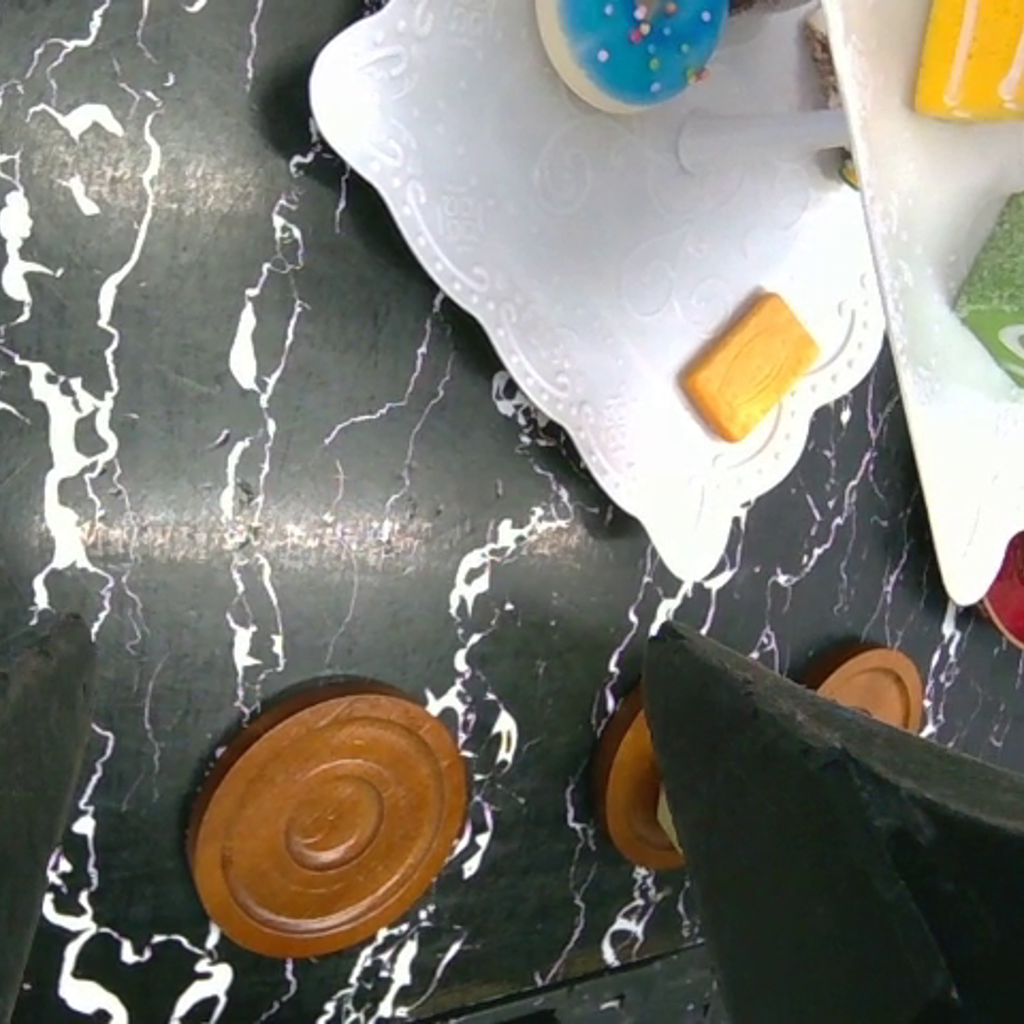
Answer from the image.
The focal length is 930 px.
Planning a pinch grasp on the brown round coaster at (x=331, y=801): how wide is it? Answer in a sentence. That'd be about 107 mm.
Longest side of the square yellow biscuit at (x=758, y=361) — how long? Tell me briefly. Maybe 57 mm.
Report the depth value at the brown round coaster at (x=331, y=801). Tell me briefly. Approximately 345 mm.
